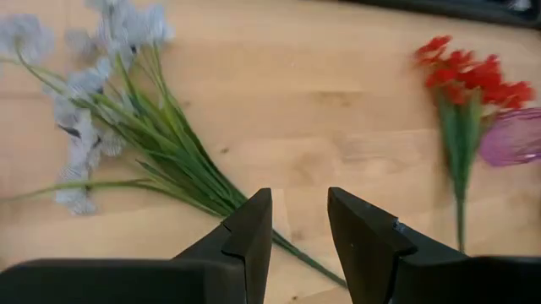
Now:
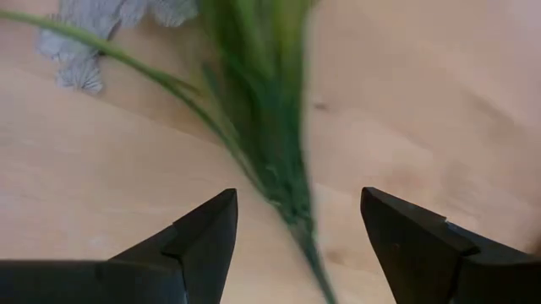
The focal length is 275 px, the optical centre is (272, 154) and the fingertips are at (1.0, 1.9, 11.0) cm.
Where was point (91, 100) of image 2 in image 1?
[94, 216]
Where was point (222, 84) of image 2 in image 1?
[160, 168]
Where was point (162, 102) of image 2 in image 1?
[134, 196]
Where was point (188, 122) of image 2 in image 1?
[156, 201]
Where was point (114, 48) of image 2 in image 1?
[93, 181]
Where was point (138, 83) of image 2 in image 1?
[115, 193]
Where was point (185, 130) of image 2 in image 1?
[156, 206]
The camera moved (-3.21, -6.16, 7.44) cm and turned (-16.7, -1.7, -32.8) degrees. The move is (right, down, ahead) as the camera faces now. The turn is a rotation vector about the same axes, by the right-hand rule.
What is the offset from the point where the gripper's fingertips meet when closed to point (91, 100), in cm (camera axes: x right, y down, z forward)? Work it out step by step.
Match in image 1: (94, 216)
Lens distortion: small
With the camera's turn undone = (94, 216) rotated by (16.7, 1.7, 32.8) degrees = (117, 34)
Parallax in y = 34 - 100 = -66 px
Pixels from centre = 34 - 154 = -120 px
Depth = (focal length · move down - pixels from centre · move ahead) / parallax = (275 · (-6.16) - (-120) · 7.44) / (-66) = (-1694 - (-892.8)) / (-66) = -801.2 / (-66) = 12.1 cm
Right of the camera = (x - centre x) · depth / focal length = (91 - 272) · 12.1 / 275 = -8.0 cm
Down from the camera = (y - centre y) · depth / focal length = (100 - 154) · 12.1 / 275 = -2.4 cm
From the fingertips = (right, down, depth) - fingertips = (-8.0, -2.4, 12.1) - (1.0, 1.9, 11.0) = (-9.0, -4.3, 1.1) cm
Between the fingers? no
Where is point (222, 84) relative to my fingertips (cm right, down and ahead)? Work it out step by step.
Match in image 1: (160, 168)
Lens distortion: small
With the camera's turn undone = (160, 168) rotated by (16.7, 1.7, 32.8) degrees = (196, 26)
Parallax in y = 26 - 84 = -58 px
Pixels from centre = 26 - 154 = -128 px
Depth = (focal length · move down - pixels from centre · move ahead) / parallax = (275 · (-6.16) - (-128) · 7.44) / (-58) = (-1694 - (-952.32)) / (-58) = -741.68 / (-58) = 12.8 cm
Right of the camera = (x - centre x) · depth / focal length = (222 - 272) · 12.8 / 275 = -2.3 cm
Down from the camera = (y - centre y) · depth / focal length = (84 - 154) · 12.8 / 275 = -3.3 cm
From the fingertips = (right, down, depth) - fingertips = (-2.3, -3.3, 12.8) - (1.0, 1.9, 11.0) = (-3.3, -5.2, 1.8) cm
Between the fingers? no
